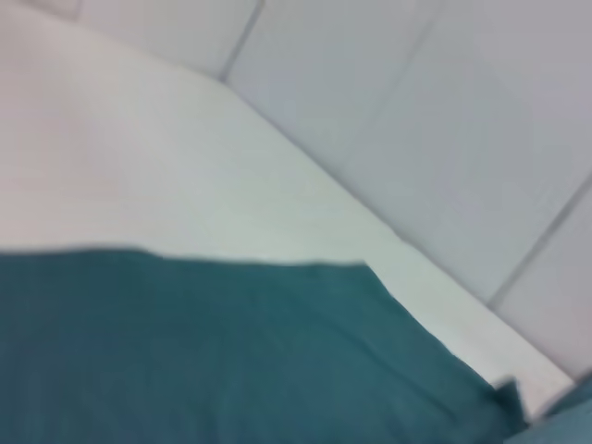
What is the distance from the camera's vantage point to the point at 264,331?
1.494ft

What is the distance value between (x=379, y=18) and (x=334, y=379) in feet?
2.660

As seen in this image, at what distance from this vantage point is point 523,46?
0.913 metres

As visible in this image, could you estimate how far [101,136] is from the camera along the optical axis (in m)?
0.629

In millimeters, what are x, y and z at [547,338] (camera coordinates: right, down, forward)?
(393, 172, 869)

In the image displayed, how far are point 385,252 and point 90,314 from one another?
0.579 m

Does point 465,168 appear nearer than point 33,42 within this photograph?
No

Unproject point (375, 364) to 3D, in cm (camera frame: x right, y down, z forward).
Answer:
(7.6, 12.5, 50.7)

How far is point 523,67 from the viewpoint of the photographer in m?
0.913

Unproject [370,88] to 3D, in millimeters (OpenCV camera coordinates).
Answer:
(153, -261, 1072)

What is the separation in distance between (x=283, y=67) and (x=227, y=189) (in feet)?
1.868

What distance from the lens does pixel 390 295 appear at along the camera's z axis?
0.682 m

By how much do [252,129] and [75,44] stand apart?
33.2 centimetres

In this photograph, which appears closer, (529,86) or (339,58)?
(529,86)

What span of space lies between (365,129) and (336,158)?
8.2 cm

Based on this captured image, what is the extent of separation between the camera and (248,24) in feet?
3.967

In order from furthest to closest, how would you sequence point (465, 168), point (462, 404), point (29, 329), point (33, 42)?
point (465, 168), point (33, 42), point (462, 404), point (29, 329)

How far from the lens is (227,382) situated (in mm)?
375

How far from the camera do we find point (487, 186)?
93.6 centimetres

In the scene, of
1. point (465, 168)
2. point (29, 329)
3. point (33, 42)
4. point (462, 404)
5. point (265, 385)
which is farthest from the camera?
point (465, 168)

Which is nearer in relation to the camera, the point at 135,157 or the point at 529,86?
the point at 135,157

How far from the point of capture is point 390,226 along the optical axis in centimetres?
102.6

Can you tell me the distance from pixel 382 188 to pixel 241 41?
18.44 inches
